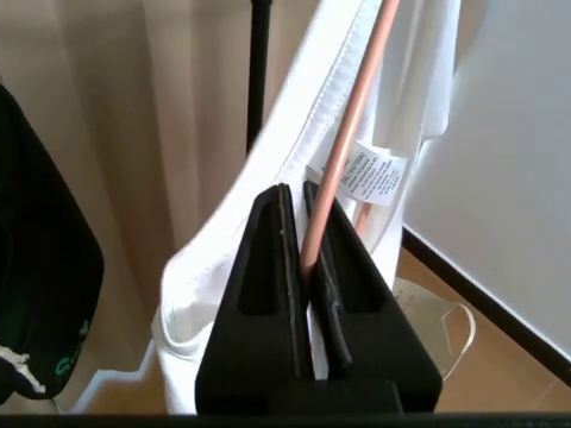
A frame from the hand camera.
So how far away from us is the surface at (32, 246) in this picture? Report lengths in cm. No need to be exact.
Answer:
Its depth is about 40 cm.
Estimate the distance between the camera and the surface at (26, 164). Report lengths in cm. No need to be exact.
Answer:
Depth: 39 cm.
Where along the depth axis is the surface at (556, 96), counting from the camera? Report lengths in cm. No need to be exact.
Answer:
Around 113 cm.
Of the surface at (562, 345) and the surface at (521, 52), is the latter farther from the camera?
Answer:
nope
If you measured straight from the surface at (556, 96) to the surface at (521, 52) with a ruler, what would you get? Report lengths in cm. No need to be exact.
Answer:
About 16 cm apart.
Please tell me the depth of the surface at (559, 401) as seen from the camera. Report lengths in cm. No need to be exact.
Answer:
It's 129 cm away.
Measure the surface at (491, 119) to the surface at (26, 164), straight line. Report lengths in cm. No need to be exact.
Answer:
~133 cm
